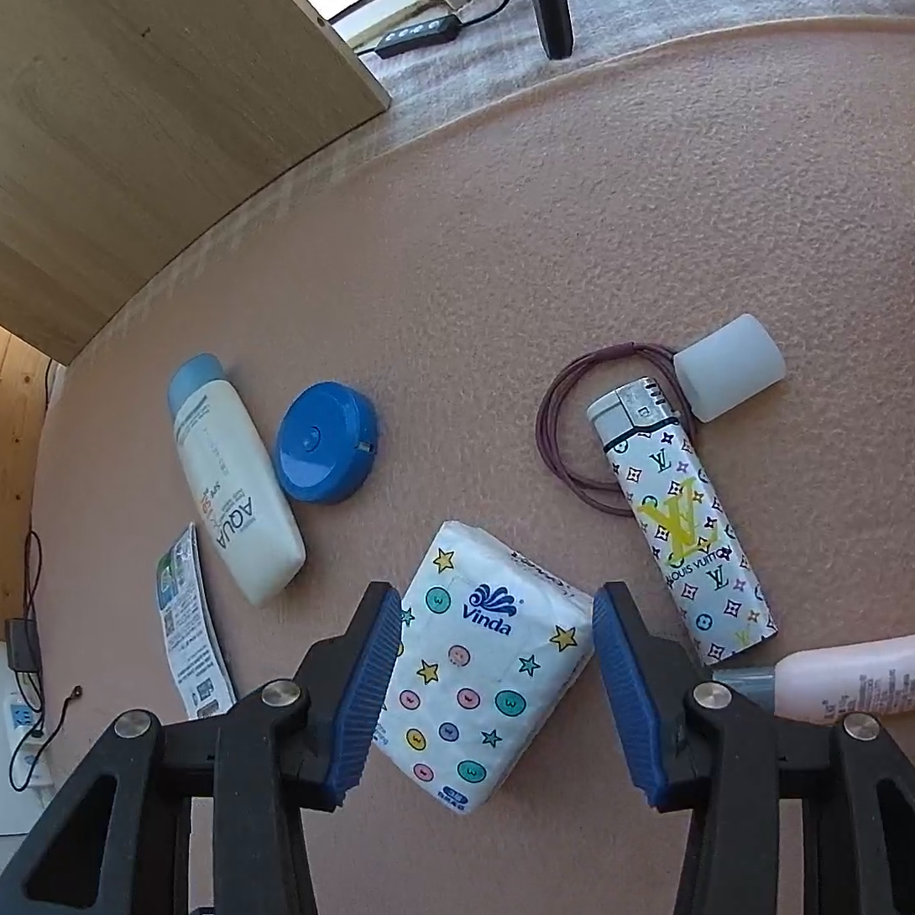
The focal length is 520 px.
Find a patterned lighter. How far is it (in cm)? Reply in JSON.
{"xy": [686, 526], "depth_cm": 12.9}
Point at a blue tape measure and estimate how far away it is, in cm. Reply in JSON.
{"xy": [325, 442], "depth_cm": 19.4}
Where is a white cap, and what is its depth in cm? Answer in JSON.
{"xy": [728, 367], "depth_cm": 13.0}
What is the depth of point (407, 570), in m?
0.179
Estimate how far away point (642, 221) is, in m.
0.164
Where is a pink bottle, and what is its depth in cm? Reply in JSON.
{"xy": [870, 673], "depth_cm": 9.1}
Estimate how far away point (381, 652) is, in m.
0.101
